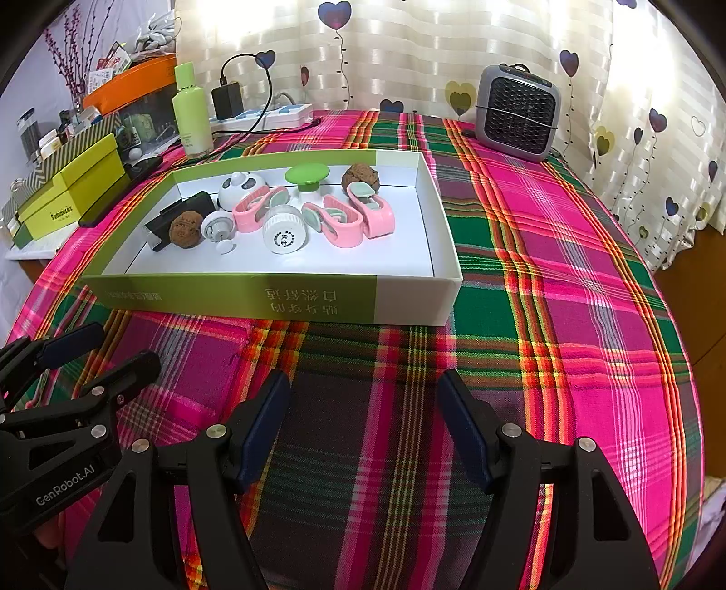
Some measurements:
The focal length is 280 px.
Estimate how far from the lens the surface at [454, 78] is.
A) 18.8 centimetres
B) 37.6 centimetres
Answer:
B
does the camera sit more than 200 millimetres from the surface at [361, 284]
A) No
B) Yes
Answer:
A
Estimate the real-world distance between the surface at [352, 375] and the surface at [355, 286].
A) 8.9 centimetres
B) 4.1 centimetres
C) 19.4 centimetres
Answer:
B
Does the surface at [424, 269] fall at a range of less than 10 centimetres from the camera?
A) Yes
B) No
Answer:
B
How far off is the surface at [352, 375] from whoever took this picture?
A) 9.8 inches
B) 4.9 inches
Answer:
B
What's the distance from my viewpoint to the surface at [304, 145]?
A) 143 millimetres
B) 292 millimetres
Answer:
B
